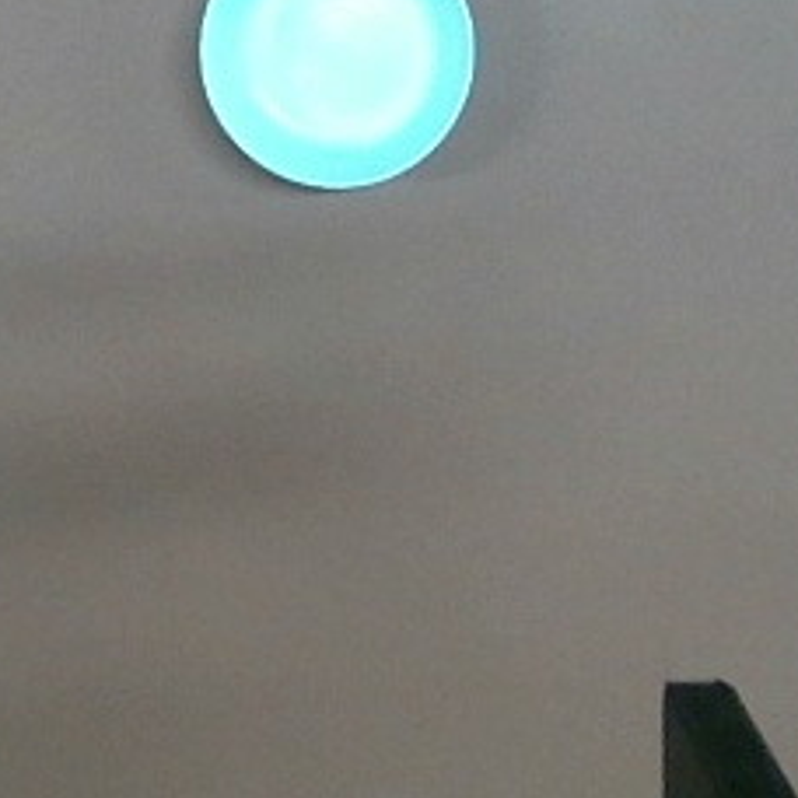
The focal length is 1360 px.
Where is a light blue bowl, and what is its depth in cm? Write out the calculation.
Location: (334, 36)
Edges: (201, 50), (474, 50)
Size in pixels = 474 - 201 = 273 px
Real size ≈ 12.2 cm
Depth = focal length · real size / size in pixels = 1360 · 12.2 / 273 = 60.8 cm
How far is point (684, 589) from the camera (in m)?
0.671
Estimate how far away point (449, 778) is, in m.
0.686
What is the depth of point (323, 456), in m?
0.664
